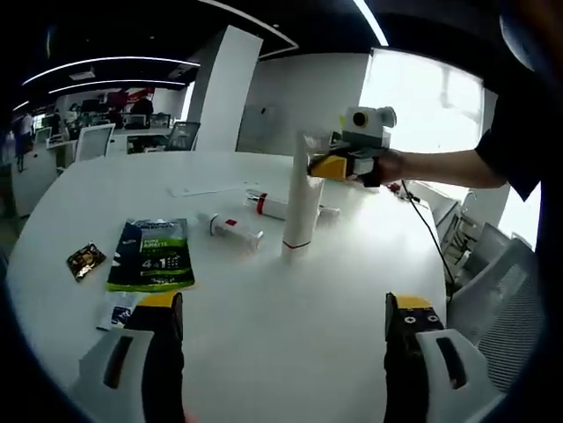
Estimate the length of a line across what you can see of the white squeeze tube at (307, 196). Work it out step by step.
Real span ≈ 4.0 cm
Opposite edges: (288, 194), (319, 198)
Span in the image = √((319 - 288)² + (198 - 194)²) = 31 px
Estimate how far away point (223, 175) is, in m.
0.589
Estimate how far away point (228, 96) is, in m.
2.384
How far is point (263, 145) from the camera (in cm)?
333.8
